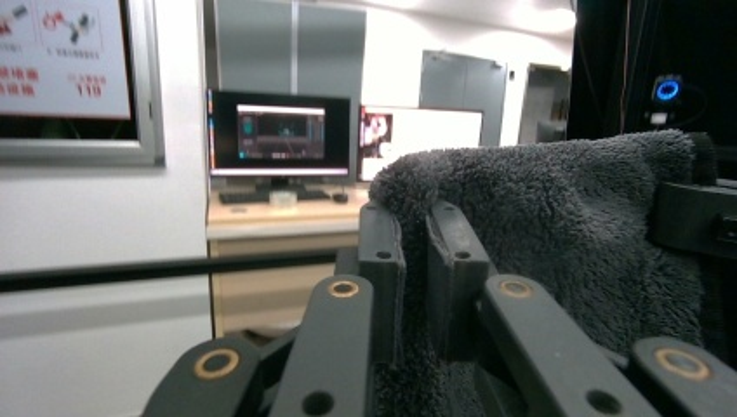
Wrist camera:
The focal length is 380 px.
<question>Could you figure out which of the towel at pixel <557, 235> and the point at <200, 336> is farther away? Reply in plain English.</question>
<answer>I'd go with the point at <200, 336>.</answer>
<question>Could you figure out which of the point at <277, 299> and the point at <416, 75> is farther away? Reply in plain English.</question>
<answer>I'd go with the point at <416, 75>.</answer>
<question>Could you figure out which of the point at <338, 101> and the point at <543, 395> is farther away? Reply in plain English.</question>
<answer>I'd go with the point at <338, 101>.</answer>
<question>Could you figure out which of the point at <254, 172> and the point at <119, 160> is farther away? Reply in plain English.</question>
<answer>I'd go with the point at <254, 172>.</answer>
